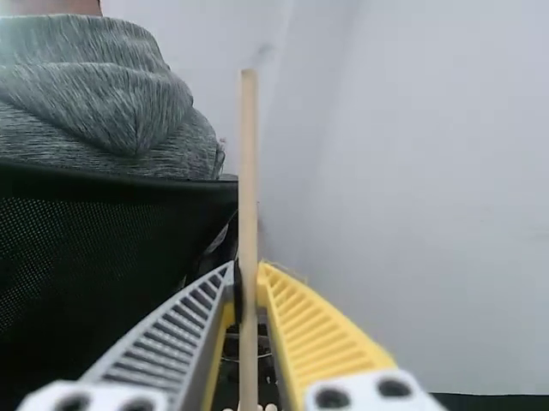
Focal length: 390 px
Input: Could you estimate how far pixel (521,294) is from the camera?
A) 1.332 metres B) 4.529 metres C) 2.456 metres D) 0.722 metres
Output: D
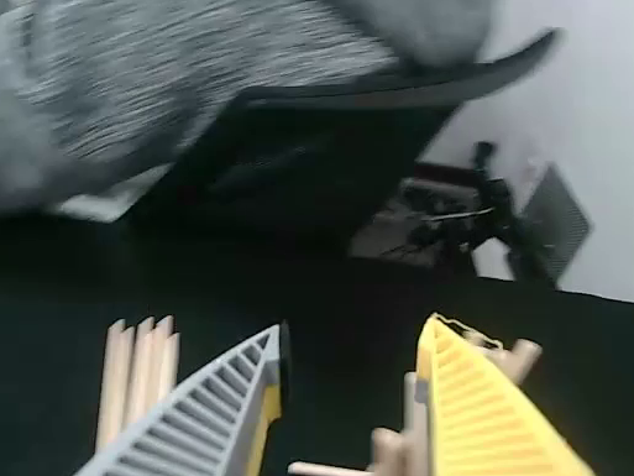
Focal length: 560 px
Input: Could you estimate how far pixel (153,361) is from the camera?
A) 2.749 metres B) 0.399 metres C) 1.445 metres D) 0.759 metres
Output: B
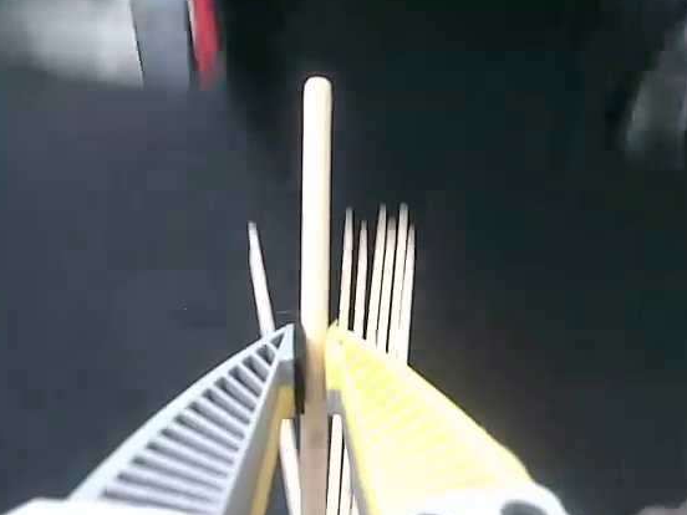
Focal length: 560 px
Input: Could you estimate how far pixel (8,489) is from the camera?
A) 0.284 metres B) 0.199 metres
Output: A
